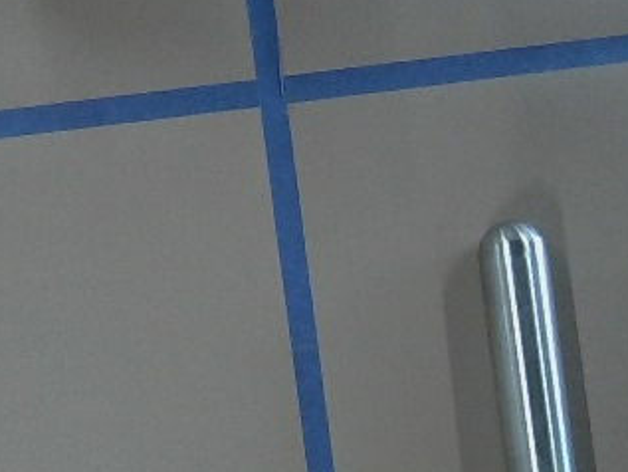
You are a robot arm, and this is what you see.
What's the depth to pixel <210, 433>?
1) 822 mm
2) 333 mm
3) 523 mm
2

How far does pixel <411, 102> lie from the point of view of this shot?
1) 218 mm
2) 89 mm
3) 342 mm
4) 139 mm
3

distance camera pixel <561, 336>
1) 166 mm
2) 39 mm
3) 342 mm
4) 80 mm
3

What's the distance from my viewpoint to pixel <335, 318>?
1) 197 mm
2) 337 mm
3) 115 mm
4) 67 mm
2

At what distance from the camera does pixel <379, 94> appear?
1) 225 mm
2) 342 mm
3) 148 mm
2

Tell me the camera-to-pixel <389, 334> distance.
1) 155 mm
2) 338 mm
2

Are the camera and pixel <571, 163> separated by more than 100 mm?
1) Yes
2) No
1

